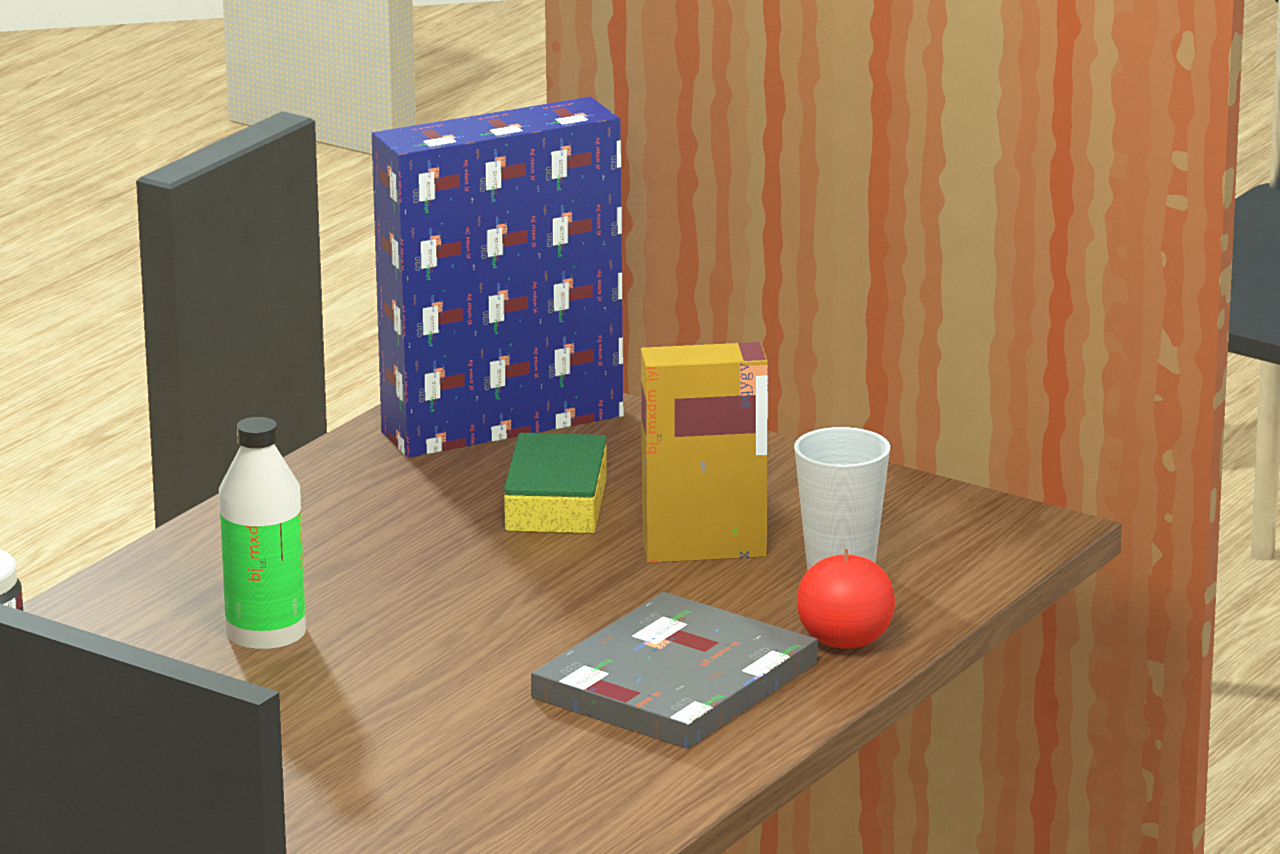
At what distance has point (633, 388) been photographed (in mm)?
4155

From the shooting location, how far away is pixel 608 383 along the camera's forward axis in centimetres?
391.5

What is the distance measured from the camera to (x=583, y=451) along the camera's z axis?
3773 millimetres

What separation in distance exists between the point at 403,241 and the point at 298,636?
0.396 meters

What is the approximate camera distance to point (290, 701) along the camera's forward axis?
11.330 feet

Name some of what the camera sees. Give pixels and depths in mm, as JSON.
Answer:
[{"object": "bottle", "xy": [261, 542], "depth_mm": 3498}]

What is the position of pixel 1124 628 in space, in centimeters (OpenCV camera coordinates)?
(41.4, 17.2, 393.8)

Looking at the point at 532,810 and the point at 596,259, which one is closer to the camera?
the point at 532,810

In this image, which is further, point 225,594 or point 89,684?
point 225,594

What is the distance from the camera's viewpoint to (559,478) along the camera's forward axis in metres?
3.724

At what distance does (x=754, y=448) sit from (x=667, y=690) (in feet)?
0.954

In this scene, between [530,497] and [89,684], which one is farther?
[530,497]

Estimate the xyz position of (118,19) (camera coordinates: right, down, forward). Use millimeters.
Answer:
(-808, -631, 7141)

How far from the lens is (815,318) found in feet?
13.161

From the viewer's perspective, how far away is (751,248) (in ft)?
13.204

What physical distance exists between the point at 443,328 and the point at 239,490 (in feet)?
1.270

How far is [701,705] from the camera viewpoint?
11.140 ft

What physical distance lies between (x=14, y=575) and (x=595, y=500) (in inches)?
20.31
